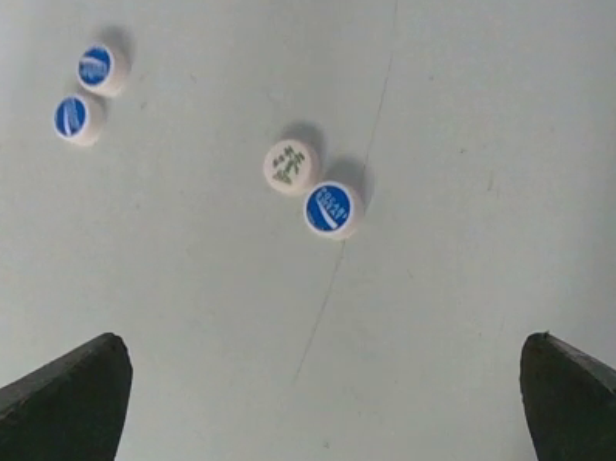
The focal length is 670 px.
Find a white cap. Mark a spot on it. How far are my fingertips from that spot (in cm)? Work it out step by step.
Where the fingertips would meet: pixel (322, 344), depth ≈ 14.9 cm
White cap: pixel (290, 169), depth ≈ 36.2 cm
Ahead = object depth - fingertip depth = 36.2 - 14.9 = 21.3 cm
Right of the fingertips ≈ -1.9 cm
Down from the fingertips ≈ -6.9 cm
Total distance = √(ahead² + right² + down²) = √(21.3² + (-1.9)² + (-6.9)²) = 22.5 cm
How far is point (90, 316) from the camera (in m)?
0.420
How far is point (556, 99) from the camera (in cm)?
32.5
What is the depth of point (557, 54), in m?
0.326
